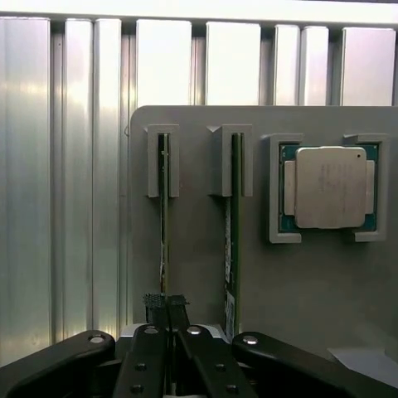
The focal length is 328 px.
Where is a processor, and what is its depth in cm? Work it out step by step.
Position in the image: (328, 187)
Opposite edges: (280, 188), (375, 188)
Apparent span = 375 − 280 = 95 px
True span ≈ 5.2 cm
Distance from the camera = focal length × true span ÷ apparent span = 328 × 5.2 ÷ 95 = 18.0 cm
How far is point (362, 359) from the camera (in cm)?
18.3
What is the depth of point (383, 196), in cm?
17.3
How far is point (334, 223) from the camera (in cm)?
17.1
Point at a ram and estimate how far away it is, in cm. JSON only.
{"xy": [164, 216], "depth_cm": 16.7}
